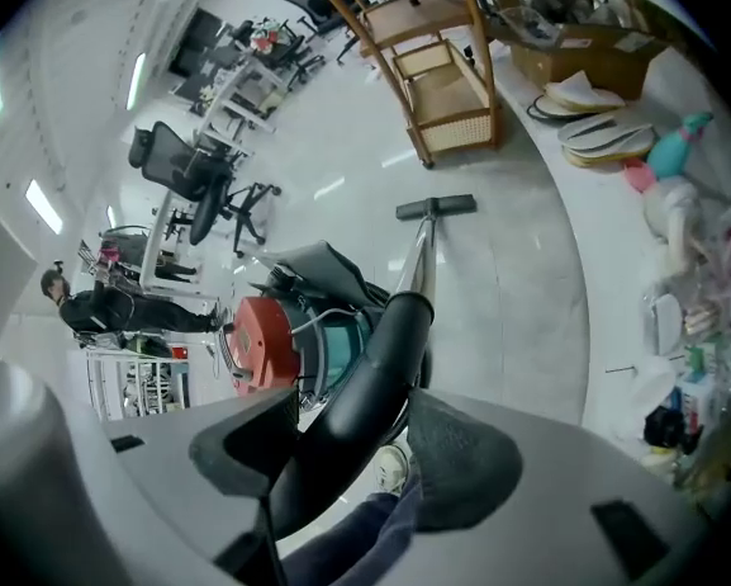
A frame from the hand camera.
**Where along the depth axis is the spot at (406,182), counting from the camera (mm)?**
685 mm.

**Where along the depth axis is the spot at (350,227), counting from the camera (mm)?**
809 mm.

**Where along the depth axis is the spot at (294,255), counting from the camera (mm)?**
343 mm.

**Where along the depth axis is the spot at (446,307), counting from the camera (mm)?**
556 mm.

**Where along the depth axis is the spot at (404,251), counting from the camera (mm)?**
654 mm.

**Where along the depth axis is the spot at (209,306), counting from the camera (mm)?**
1867 mm.

